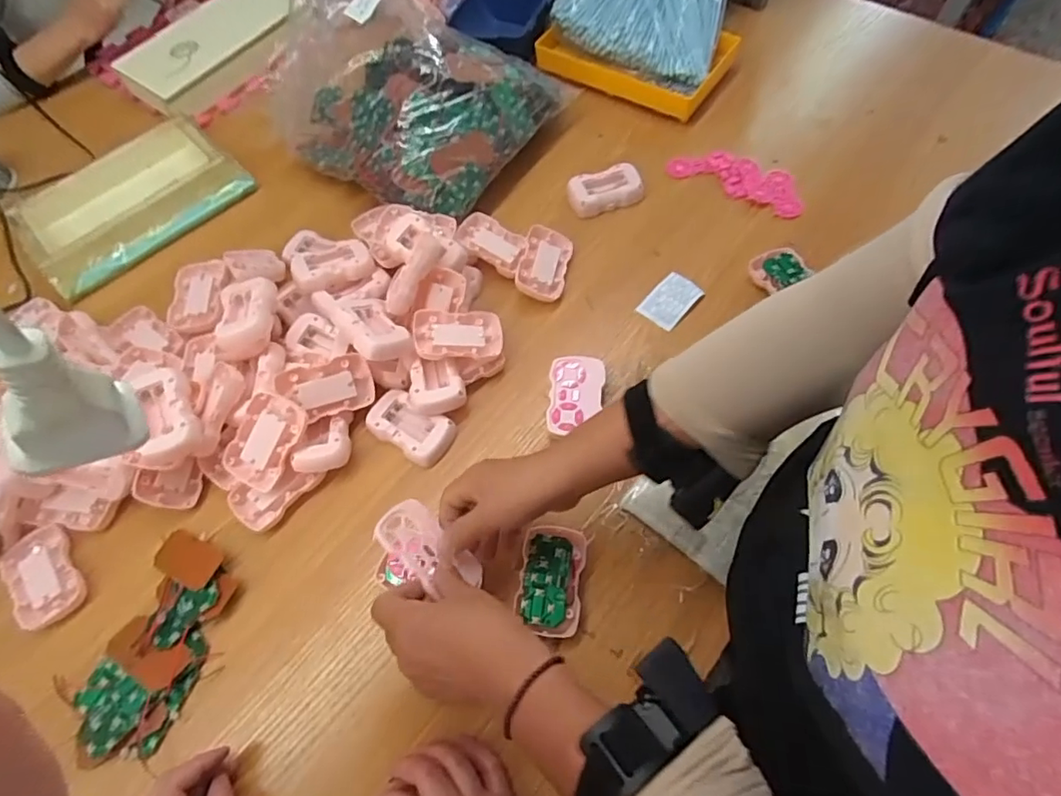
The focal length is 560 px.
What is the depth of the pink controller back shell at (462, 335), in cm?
59.2
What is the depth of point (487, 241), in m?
0.663
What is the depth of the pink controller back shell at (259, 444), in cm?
54.3
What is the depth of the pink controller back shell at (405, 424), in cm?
57.5
